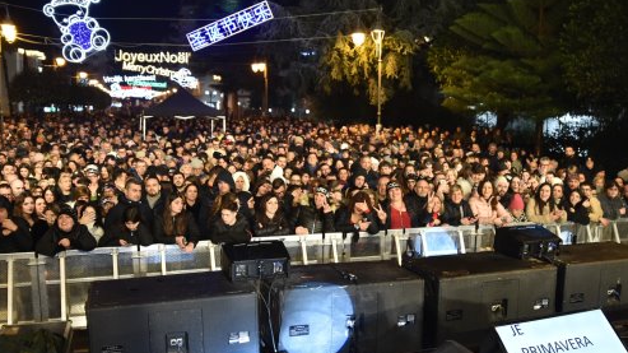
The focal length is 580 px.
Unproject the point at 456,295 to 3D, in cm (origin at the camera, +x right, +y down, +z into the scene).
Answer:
(112, 93, 453)

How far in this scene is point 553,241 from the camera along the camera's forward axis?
504cm

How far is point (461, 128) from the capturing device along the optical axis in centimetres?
2545

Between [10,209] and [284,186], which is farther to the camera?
[284,186]

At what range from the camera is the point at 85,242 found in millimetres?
6474

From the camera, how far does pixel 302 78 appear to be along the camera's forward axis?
30.5 metres

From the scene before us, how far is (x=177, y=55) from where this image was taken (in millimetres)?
23759

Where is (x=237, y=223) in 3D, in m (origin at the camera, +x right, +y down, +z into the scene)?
(-0.89, 0.55, 6.81)

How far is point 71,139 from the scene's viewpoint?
67.8 ft

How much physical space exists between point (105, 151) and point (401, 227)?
33.0 feet

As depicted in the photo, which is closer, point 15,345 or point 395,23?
point 15,345

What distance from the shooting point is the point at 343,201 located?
8319 mm

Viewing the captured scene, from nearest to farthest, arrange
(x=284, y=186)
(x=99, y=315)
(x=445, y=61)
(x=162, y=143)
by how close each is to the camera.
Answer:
(x=99, y=315), (x=284, y=186), (x=162, y=143), (x=445, y=61)

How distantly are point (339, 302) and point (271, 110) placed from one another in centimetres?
6389

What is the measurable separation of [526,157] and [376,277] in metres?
16.0

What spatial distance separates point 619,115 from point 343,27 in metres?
13.8

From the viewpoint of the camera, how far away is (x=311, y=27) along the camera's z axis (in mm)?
28480

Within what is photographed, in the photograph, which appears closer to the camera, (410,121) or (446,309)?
(446,309)

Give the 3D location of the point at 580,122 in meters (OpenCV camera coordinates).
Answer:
(8.77, -1.76, 19.01)

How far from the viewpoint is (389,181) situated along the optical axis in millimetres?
9008

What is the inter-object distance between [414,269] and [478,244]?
329cm

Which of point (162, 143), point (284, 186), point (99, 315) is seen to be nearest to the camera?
point (99, 315)

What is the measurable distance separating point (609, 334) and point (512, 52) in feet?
50.1
